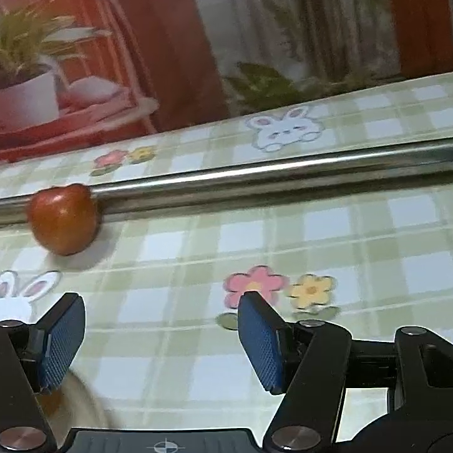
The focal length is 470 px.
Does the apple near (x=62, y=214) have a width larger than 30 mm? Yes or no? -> Yes.
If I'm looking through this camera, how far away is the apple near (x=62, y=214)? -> 37.4 cm.
